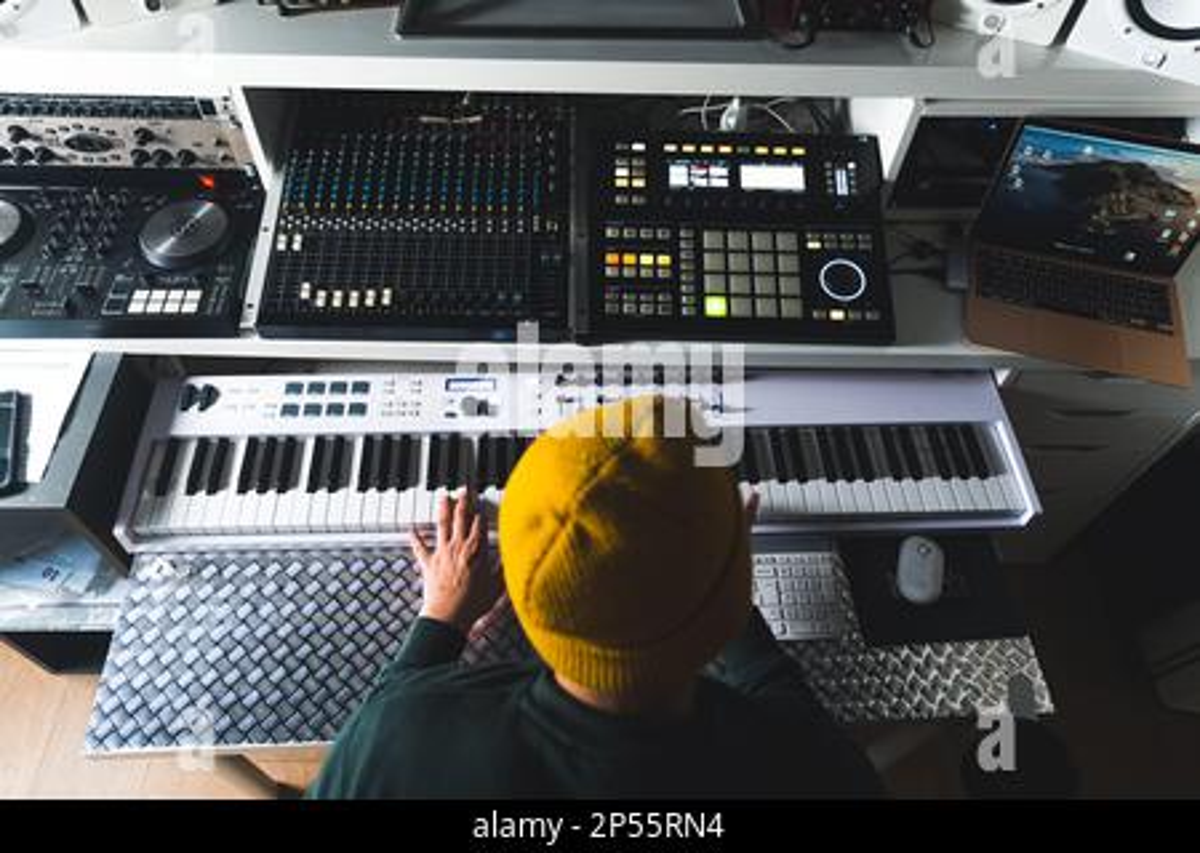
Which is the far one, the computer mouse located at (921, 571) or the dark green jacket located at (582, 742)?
The computer mouse

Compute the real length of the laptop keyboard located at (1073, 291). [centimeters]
28 cm

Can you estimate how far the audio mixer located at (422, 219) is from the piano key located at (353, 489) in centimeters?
39 cm

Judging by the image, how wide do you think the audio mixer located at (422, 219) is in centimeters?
42 cm

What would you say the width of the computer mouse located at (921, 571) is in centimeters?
7 cm

